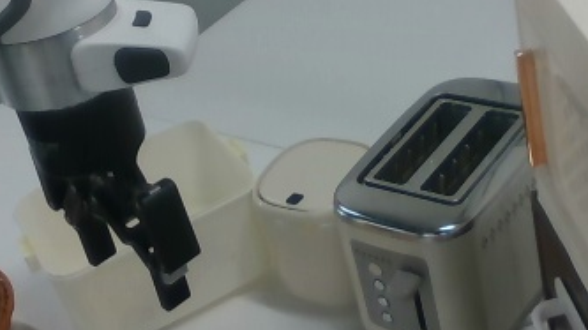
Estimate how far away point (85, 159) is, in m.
0.68
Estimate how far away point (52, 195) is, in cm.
78.0
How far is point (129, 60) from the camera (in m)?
0.64
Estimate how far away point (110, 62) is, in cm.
64.1
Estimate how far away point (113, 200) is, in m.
0.70
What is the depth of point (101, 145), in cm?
67.5
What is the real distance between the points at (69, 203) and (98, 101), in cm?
10.8
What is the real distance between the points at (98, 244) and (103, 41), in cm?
21.2
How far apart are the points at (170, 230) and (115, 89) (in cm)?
9.7
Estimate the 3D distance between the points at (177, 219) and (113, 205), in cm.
4.9
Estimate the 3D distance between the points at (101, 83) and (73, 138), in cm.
4.4
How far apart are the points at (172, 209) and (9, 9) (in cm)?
17.0
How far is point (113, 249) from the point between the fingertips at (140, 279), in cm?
4.5
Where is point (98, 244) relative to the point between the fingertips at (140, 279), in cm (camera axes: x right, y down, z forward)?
-3.4, -2.3, 2.1
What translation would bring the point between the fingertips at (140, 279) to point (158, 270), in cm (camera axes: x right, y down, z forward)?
2.1, -1.4, -6.5
